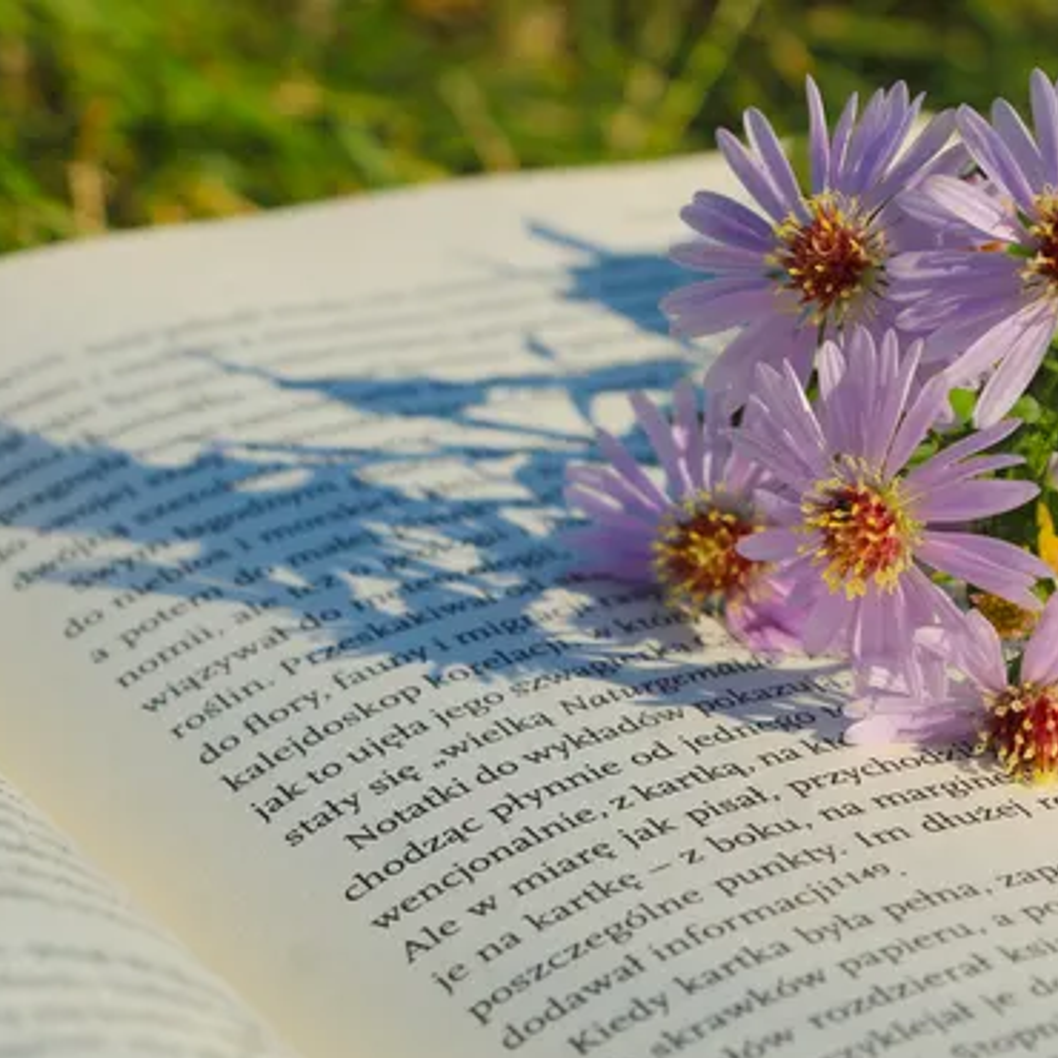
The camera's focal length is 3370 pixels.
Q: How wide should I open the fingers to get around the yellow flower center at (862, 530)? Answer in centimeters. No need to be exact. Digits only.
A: 1
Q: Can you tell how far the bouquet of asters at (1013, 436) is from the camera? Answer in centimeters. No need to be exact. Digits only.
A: 31
